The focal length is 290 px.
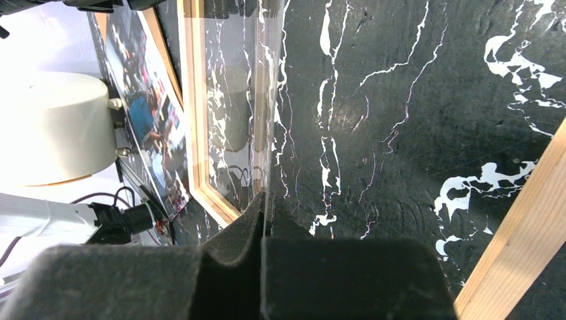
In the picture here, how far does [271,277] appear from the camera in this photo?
0.031 metres

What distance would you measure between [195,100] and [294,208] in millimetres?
176

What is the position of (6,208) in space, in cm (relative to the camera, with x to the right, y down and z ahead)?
(-42.5, 7.0, 44.0)

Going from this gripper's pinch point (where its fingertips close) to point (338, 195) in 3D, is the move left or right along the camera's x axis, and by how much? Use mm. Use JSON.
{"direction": "right", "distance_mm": 49}

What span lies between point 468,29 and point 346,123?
0.279 ft

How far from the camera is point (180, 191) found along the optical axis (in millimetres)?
479

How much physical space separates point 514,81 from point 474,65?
0.018 metres

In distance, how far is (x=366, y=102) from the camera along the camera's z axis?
18.0 cm

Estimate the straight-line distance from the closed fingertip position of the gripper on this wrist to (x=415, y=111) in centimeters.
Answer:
9.3

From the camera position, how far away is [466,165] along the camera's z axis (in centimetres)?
14.6

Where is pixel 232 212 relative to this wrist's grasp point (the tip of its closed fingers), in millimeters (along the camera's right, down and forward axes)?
(-52, 41, 192)

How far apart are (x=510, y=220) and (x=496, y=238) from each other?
12 mm

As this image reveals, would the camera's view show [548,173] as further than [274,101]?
No

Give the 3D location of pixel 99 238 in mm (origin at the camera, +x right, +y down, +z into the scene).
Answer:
(-364, 149, 566)

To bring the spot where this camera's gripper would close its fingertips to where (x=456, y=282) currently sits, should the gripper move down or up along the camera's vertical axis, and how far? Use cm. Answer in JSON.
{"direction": "down", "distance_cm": 5.1}

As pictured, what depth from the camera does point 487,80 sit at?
0.130 m

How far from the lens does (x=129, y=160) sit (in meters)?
0.750

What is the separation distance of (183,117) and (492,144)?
13.29 inches

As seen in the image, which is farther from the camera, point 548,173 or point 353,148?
point 353,148

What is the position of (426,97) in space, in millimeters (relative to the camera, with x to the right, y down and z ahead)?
(75, -35, 152)

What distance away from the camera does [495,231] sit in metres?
0.144

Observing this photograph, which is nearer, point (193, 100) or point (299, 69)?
point (299, 69)

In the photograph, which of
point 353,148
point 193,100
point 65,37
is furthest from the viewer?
point 65,37

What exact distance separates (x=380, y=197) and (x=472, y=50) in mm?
97

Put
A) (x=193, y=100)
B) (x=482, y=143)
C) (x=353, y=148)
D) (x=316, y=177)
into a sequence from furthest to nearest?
(x=193, y=100), (x=316, y=177), (x=353, y=148), (x=482, y=143)

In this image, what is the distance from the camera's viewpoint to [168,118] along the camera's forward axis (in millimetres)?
431

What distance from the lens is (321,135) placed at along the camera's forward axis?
0.217 metres
